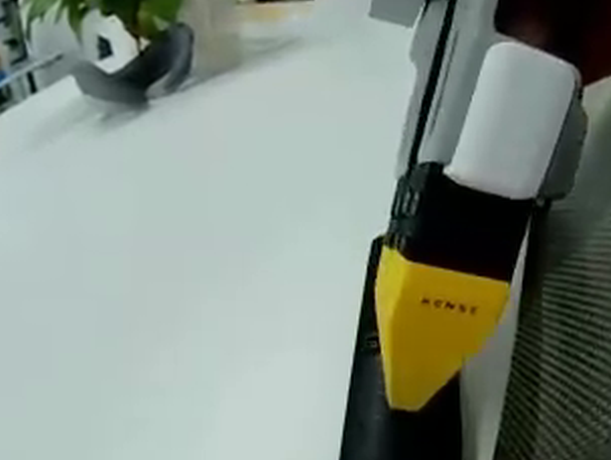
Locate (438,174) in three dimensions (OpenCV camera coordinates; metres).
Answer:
(0.027, -0.012, 0.086)

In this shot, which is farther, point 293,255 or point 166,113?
point 166,113

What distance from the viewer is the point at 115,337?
0.191 m

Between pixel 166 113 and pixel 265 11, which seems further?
pixel 265 11

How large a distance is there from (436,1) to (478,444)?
146mm

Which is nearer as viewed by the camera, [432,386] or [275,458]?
[432,386]

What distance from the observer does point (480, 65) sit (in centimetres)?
7.7

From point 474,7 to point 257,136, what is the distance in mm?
287

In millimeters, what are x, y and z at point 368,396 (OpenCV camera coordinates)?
(17, 49, 118)

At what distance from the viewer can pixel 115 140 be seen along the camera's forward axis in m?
0.423

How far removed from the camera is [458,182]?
0.084 meters

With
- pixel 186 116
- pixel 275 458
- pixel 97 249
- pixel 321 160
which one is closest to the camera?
pixel 275 458

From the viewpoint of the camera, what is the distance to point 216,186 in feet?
0.961

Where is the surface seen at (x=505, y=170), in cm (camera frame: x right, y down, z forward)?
(4.0, -1.3, 8.0)

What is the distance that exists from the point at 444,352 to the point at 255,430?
8.1 centimetres

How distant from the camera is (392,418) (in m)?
0.109

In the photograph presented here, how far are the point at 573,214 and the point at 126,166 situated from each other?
34.5cm

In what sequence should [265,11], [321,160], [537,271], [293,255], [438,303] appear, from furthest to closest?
[265,11]
[321,160]
[293,255]
[537,271]
[438,303]

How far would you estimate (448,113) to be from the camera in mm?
83

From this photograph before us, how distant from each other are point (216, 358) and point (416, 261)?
11.3cm

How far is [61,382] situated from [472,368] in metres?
0.186

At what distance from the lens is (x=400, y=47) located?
570mm

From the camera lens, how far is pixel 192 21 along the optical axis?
0.530 m
